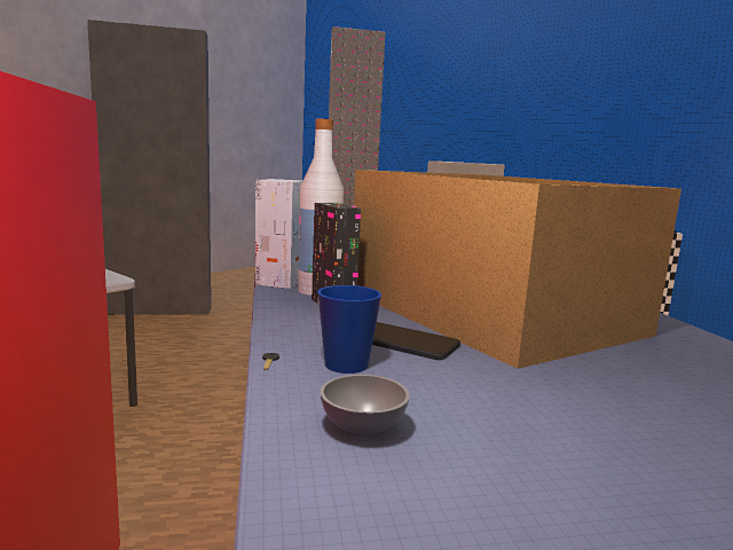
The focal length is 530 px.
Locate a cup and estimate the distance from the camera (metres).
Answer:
(348, 325), 0.580 metres

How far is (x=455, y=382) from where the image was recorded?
591 mm

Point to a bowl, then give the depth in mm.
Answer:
[364,399], 510 mm

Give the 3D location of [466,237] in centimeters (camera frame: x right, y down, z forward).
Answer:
(13.2, -4.9, 69.9)

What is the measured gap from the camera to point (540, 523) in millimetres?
363

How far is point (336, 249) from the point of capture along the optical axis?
0.804 metres

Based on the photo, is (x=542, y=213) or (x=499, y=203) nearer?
(x=542, y=213)

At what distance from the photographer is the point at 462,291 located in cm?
71.4

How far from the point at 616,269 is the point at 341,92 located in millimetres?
1905

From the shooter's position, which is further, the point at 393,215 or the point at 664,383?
the point at 393,215

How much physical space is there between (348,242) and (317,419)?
0.371 metres

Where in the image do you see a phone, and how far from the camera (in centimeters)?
(414, 342), 69.2 centimeters

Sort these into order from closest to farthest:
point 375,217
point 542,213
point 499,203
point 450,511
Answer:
point 450,511, point 542,213, point 499,203, point 375,217

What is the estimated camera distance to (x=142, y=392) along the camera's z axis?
2008mm

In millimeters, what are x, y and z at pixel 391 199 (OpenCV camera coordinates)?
(39, -119, 838)

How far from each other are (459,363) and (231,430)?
1.319 metres

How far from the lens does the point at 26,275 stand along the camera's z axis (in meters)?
0.732

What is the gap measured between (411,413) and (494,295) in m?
0.219

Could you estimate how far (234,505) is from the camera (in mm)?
1388

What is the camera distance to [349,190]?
2475mm

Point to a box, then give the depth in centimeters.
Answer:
(335, 245), 80.3 centimeters
